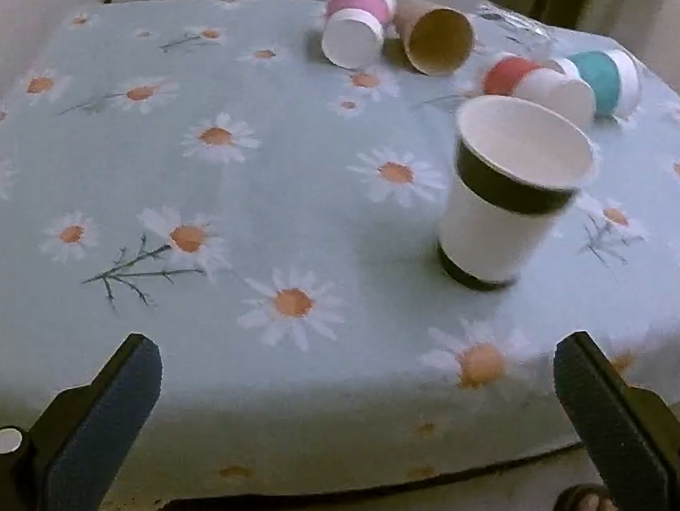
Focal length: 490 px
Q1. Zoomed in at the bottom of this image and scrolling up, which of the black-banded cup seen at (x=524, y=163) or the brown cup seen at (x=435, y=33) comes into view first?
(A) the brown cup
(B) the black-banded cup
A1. (B)

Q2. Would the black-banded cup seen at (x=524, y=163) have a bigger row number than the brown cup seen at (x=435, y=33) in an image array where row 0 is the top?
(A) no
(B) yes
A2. (B)

